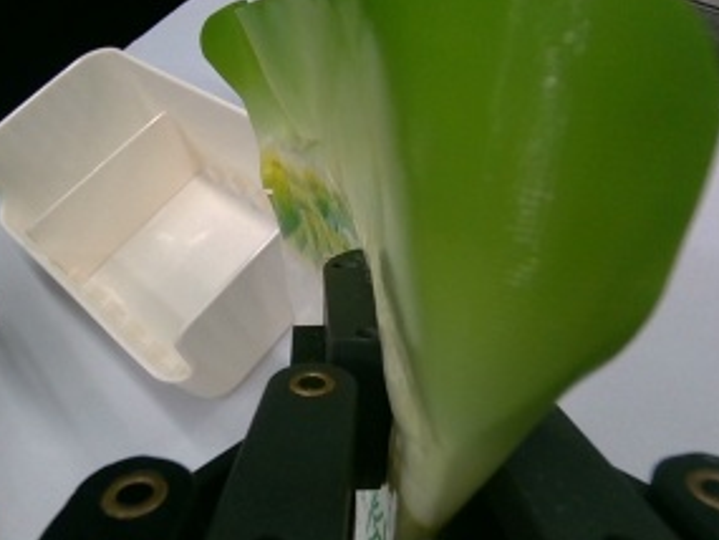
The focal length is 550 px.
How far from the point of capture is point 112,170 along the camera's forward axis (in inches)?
14.50

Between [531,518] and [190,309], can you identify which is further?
[190,309]

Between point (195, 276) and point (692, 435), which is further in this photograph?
point (195, 276)

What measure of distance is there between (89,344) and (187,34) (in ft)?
1.108

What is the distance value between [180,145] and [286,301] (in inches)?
6.43

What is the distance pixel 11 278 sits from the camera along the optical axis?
1.372ft

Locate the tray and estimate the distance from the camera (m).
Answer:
(140, 218), 0.403 m

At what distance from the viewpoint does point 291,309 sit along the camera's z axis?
0.323 meters

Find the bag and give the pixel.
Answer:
(513,218)

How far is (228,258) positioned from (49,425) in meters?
0.157

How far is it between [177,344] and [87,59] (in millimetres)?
248

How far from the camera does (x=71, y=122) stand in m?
0.386

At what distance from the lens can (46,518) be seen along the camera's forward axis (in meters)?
0.308

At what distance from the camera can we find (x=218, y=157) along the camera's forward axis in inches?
15.16

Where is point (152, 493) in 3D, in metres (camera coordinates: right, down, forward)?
(-0.023, 0.025, 0.059)

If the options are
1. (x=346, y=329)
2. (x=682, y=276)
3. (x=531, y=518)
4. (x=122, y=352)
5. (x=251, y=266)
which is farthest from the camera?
(x=122, y=352)

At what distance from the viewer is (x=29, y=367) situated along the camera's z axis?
14.56 inches

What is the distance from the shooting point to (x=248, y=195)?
39.7 cm

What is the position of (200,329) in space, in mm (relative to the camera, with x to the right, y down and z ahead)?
(-75, 28, 256)
